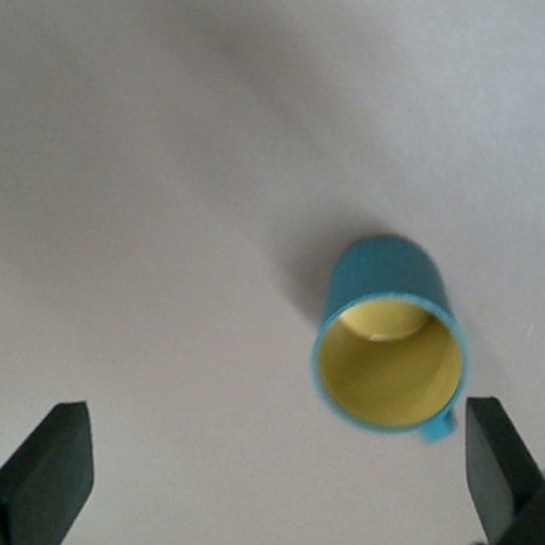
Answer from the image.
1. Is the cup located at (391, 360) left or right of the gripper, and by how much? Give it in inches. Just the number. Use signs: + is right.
2.2
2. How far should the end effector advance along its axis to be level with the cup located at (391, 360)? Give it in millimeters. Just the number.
210
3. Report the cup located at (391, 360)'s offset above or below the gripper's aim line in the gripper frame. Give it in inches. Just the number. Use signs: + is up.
-2.9
